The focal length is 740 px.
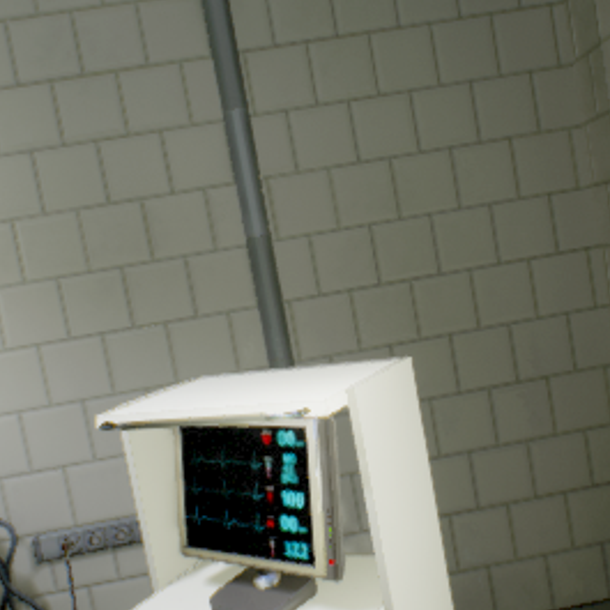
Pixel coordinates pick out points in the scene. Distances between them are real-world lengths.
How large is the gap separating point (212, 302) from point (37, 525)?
1.14m

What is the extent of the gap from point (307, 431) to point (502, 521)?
1968 mm

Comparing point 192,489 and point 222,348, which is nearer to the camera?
point 192,489

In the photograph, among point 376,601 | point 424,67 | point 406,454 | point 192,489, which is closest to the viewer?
point 376,601

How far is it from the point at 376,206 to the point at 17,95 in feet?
4.77

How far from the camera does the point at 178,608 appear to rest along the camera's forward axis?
5.15ft

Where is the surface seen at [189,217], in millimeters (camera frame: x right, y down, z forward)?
(-443, -349, 2980)

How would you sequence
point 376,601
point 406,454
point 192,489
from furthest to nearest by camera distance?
1. point 192,489
2. point 406,454
3. point 376,601

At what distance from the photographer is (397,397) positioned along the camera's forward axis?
1507 millimetres

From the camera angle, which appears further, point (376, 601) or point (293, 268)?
point (293, 268)

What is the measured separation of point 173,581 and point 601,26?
2.31 m

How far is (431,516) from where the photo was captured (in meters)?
1.58

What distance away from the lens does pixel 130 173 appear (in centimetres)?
297

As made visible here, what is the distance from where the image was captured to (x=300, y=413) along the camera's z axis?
1296 millimetres

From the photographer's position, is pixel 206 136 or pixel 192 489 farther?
pixel 206 136

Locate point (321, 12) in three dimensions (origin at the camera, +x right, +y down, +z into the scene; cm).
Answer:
(8, -116, 292)

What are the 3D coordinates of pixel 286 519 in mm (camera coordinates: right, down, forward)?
(-29, 413, 1436)

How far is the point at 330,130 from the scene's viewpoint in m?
2.95

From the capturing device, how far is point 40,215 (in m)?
2.99

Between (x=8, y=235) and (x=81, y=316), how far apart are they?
1.37ft

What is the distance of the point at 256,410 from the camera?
4.51ft

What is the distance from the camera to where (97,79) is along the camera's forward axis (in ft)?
9.67

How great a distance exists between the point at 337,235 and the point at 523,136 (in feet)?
2.83
